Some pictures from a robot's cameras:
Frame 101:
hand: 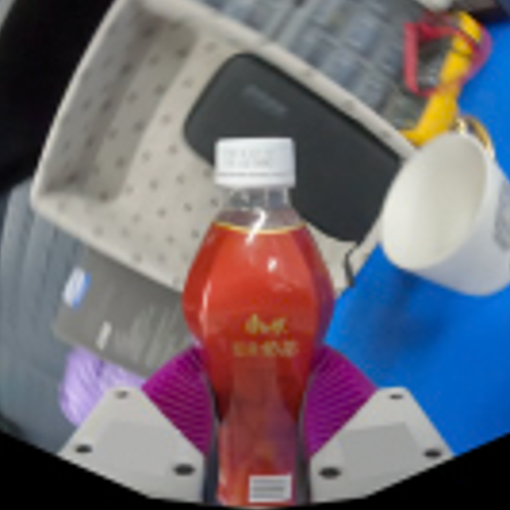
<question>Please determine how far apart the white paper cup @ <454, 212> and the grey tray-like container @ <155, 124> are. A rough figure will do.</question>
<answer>307 millimeters.</answer>
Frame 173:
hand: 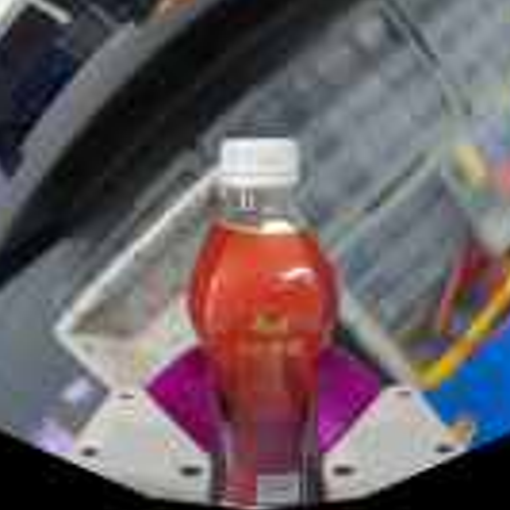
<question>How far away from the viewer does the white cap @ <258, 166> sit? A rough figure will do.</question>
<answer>102 millimeters.</answer>
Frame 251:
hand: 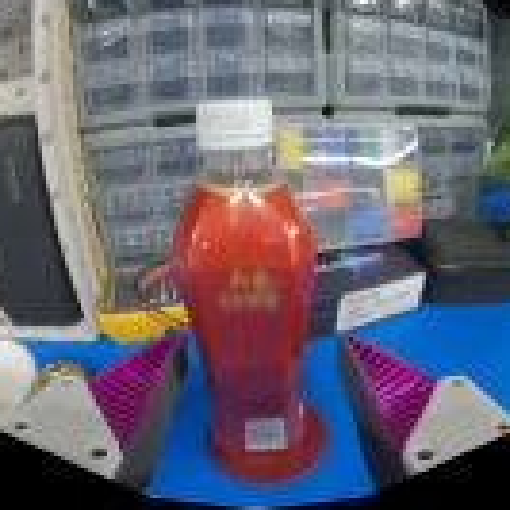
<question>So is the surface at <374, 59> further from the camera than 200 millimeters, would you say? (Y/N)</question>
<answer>Y.</answer>
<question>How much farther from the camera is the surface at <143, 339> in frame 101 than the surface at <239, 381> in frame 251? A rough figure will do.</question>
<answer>249 millimeters.</answer>
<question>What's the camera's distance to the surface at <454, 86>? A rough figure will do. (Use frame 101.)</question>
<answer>260 millimeters.</answer>
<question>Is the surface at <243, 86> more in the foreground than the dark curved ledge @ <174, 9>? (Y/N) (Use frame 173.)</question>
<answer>N.</answer>
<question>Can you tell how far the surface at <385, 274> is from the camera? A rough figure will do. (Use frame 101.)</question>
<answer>314 millimeters.</answer>
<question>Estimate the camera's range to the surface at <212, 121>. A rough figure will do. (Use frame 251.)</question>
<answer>110 millimeters.</answer>
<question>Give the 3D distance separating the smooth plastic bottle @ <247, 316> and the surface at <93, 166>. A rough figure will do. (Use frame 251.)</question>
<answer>285 millimeters.</answer>
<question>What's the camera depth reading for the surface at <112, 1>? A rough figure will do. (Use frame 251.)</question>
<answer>244 millimeters.</answer>
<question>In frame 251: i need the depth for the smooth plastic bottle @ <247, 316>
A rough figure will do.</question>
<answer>130 millimeters.</answer>
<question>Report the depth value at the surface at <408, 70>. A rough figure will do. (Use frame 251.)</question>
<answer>336 millimeters.</answer>
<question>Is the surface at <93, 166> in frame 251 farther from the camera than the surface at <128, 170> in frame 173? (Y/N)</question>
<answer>N.</answer>
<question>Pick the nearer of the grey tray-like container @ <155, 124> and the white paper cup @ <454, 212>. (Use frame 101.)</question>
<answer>The white paper cup.</answer>
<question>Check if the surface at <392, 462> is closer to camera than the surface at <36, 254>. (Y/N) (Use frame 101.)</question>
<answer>Y.</answer>
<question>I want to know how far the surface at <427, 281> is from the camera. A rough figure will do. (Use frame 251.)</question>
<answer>333 millimeters.</answer>
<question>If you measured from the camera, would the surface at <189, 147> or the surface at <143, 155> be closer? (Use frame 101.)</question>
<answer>The surface at <189, 147>.</answer>
